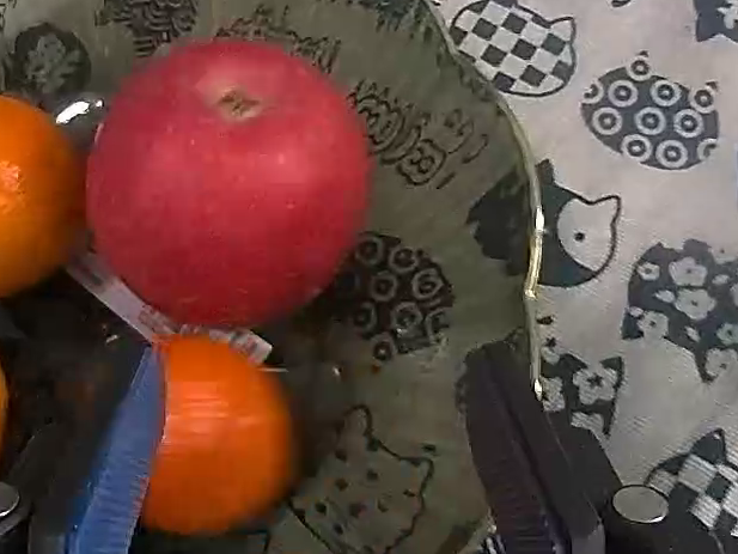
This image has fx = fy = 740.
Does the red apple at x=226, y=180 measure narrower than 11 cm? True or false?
true
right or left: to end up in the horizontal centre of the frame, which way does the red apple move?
right
